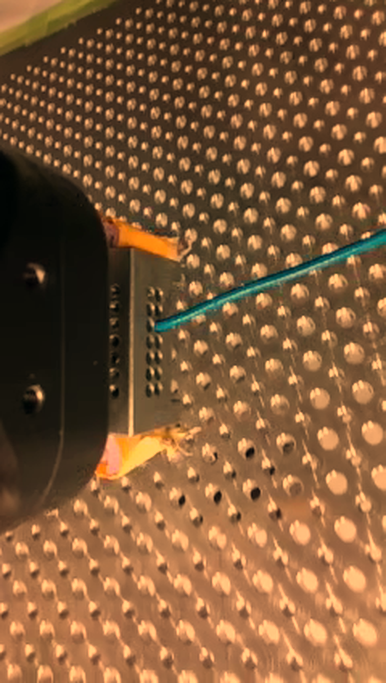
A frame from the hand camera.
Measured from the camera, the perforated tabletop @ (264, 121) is 0.320 m away.
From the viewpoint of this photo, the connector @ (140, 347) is 0.109 m away.
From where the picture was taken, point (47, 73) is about 0.459 m away.
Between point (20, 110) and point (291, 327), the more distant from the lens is point (20, 110).
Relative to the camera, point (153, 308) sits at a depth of 0.113 m.
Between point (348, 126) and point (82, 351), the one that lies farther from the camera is point (348, 126).
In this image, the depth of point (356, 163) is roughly 0.279 m.
